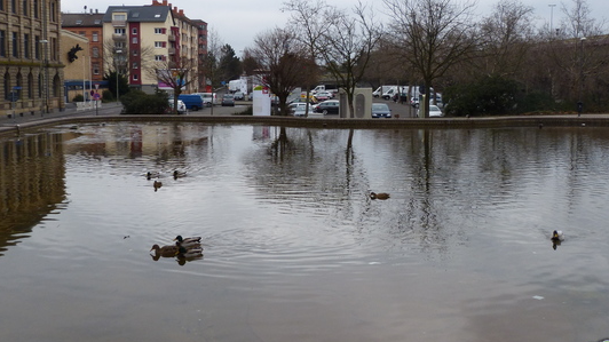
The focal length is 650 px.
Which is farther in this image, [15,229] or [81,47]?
[81,47]

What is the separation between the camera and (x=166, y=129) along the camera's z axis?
36.9 metres

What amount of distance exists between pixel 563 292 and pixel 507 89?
37.4m

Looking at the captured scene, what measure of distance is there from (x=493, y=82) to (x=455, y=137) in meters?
15.2

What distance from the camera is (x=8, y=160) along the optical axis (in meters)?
22.8

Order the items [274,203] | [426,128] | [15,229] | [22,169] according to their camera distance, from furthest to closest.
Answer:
[426,128] → [22,169] → [274,203] → [15,229]

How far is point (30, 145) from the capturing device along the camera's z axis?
2778cm

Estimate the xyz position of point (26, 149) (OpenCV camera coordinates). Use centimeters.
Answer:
(-1142, -90, 2642)

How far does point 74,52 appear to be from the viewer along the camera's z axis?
2857 inches

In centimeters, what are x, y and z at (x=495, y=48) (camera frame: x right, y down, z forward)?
(1523, -981, 5180)

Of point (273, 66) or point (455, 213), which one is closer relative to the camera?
point (455, 213)

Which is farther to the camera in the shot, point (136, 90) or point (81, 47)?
point (81, 47)

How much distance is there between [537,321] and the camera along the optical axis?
8.05m

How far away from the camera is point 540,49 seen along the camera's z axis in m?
56.3

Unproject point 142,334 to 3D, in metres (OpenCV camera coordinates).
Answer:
(-1.90, 1.91, 7.65)

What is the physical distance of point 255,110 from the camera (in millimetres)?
46485

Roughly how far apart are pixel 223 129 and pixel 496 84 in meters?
19.3

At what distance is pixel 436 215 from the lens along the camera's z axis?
539 inches

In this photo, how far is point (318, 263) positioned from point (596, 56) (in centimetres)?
4969

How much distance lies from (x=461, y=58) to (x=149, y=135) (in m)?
23.7

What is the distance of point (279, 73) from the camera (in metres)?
43.6

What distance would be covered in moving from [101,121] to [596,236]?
118 feet

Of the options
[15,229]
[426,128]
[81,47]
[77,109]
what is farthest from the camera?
[81,47]
